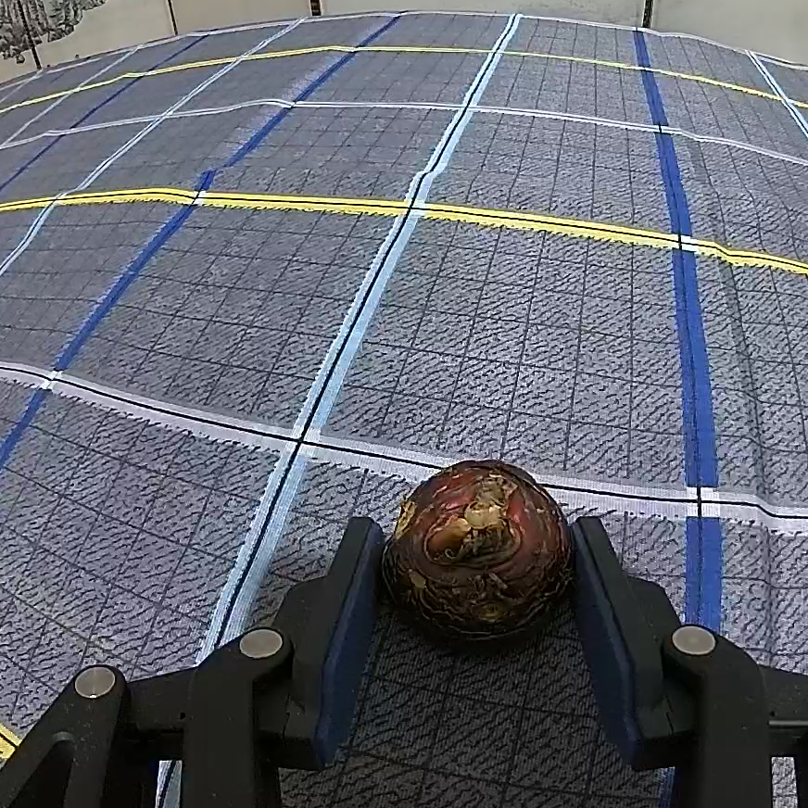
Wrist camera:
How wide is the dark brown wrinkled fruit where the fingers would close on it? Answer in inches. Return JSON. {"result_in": 1.4}
